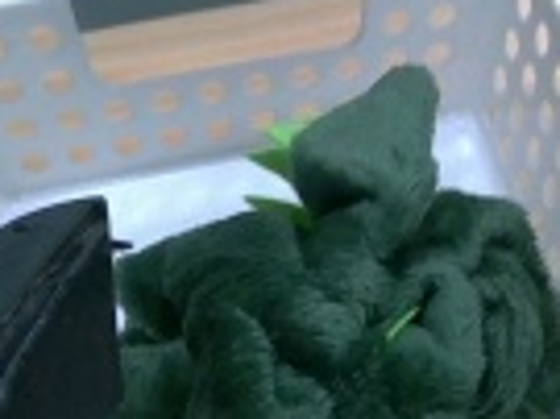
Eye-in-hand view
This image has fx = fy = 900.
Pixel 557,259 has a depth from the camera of 9.7in.
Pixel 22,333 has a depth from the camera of 3.0in.
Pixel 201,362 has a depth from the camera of 6.6in.
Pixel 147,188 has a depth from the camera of 11.2in.
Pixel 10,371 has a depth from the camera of 2.9in.
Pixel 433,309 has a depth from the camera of 6.7in.
